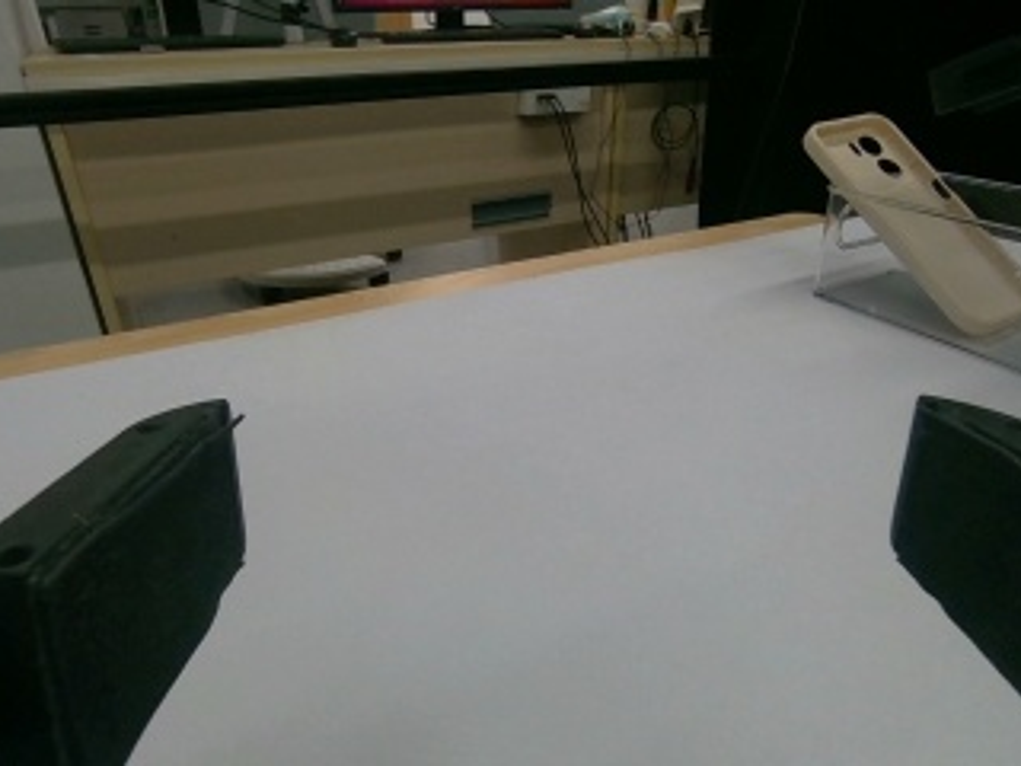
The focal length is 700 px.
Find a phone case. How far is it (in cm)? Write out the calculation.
Position in the image: (981, 288)
Edges: (831, 121), (1012, 323)
Span in the image = √((1012 - 831)² + (323 - 121)²) = 271 px
Real span ≈ 17.1 cm
Distance from the camera = focal length × real span / span in the image = 700 × 17.1 / 271 = 44.2 cm
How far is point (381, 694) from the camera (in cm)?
19.8
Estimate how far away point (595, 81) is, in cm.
125.3
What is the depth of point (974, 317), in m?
0.392
